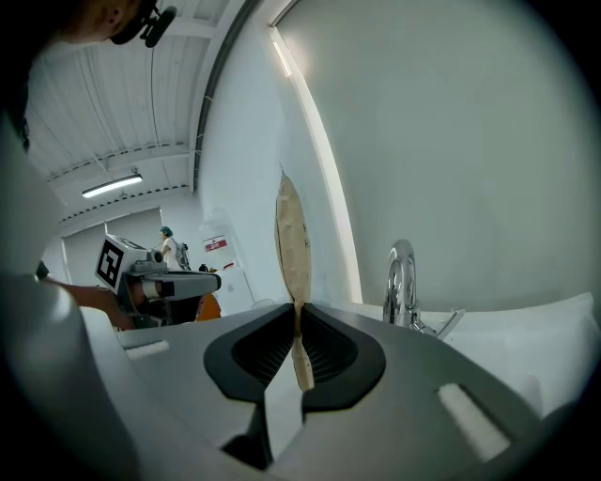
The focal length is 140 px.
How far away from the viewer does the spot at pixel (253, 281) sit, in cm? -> Somewhere near 108.0 cm.
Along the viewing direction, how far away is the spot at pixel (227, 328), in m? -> 0.063 m, roughly.
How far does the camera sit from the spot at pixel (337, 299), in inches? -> The camera is 18.6 in from the spot at pixel (337, 299).
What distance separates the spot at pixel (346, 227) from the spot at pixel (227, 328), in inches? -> Around 20.2 in, point to point.
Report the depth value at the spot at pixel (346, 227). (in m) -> Around 0.525 m.
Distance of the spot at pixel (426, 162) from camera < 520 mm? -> yep
